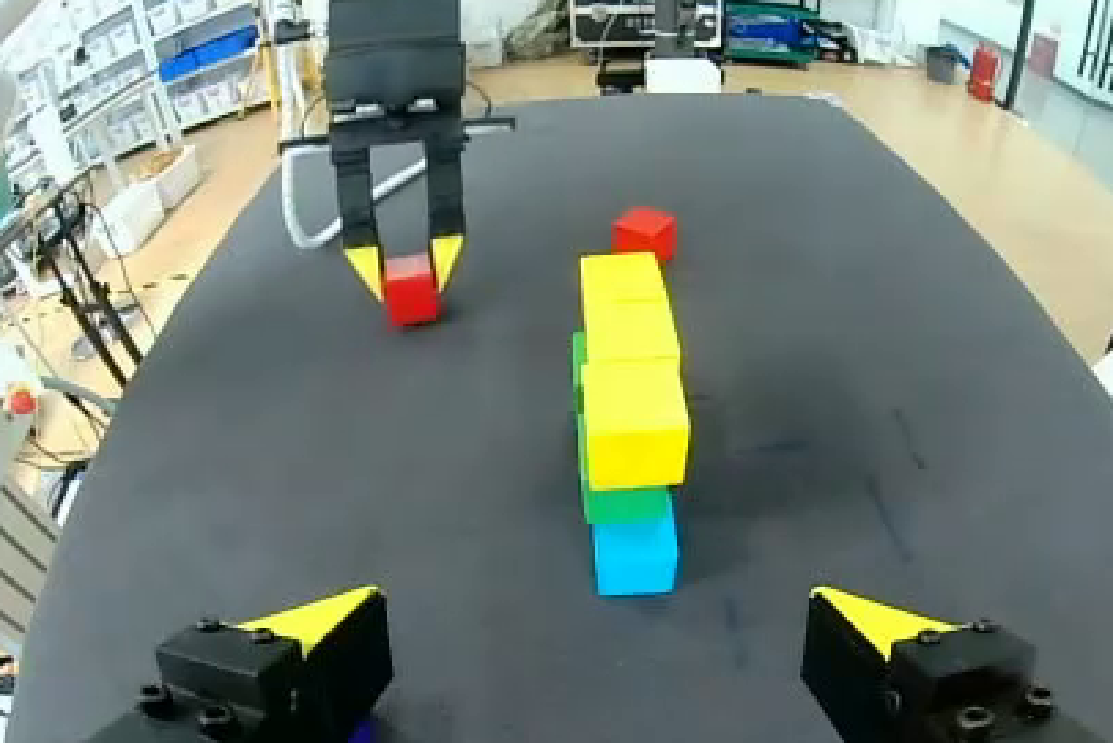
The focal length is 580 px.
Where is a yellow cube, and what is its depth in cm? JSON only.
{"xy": [634, 401], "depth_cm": 17.5}
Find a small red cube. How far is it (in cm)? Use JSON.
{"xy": [409, 278], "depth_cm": 31.9}
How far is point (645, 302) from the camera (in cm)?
20.6
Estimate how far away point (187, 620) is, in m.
0.20
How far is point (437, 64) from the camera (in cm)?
22.2
